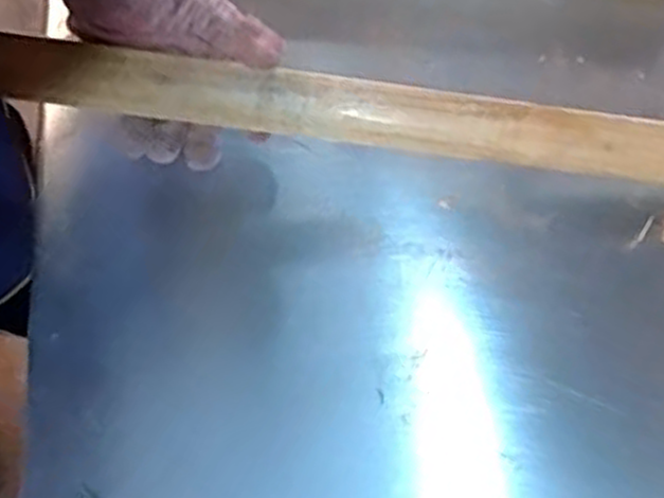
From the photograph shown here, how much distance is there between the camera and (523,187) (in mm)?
575

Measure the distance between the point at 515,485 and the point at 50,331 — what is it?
0.315 m

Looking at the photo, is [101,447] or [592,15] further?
[592,15]

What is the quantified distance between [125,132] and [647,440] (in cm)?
38.7

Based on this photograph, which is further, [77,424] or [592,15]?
[592,15]

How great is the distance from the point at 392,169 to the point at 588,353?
0.180 m

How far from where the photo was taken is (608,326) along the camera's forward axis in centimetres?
55.3

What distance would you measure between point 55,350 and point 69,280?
46 millimetres

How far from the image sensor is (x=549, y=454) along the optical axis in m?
0.537

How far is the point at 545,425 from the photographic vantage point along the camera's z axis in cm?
54.1

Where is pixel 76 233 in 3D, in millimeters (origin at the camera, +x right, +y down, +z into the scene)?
(-168, -10, 558)

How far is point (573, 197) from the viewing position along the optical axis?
1.885 feet

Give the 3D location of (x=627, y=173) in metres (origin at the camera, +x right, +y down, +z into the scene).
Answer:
(0.197, -0.050, 0.553)

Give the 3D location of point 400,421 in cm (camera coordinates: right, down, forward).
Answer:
(4.4, 11.1, 54.0)

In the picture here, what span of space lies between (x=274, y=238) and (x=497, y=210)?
15.3 centimetres

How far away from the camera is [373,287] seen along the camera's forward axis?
0.561m

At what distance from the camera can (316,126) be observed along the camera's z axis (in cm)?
53.1

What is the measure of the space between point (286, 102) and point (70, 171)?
0.154 metres

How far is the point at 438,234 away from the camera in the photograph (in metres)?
0.567

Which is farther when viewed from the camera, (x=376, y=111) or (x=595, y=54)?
(x=595, y=54)

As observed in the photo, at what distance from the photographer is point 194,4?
1.576ft
